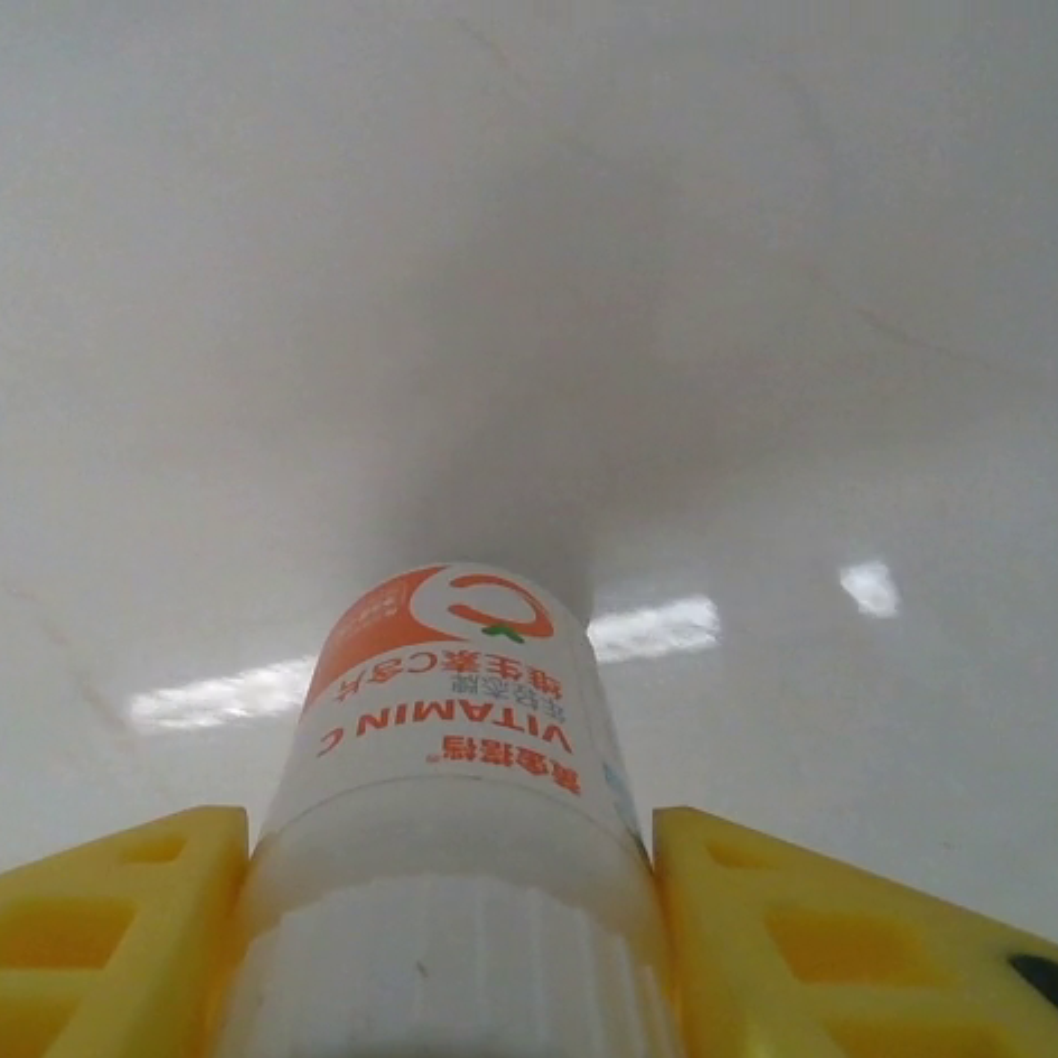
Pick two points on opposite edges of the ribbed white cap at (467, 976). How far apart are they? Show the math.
Physical size ≈ 3.4 cm
Edges: (236, 976), (655, 976)
Size in pixels = 655 - 236 = 419 px
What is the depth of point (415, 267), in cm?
13.5
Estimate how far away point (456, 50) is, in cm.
12.4
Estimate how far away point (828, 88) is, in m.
0.119
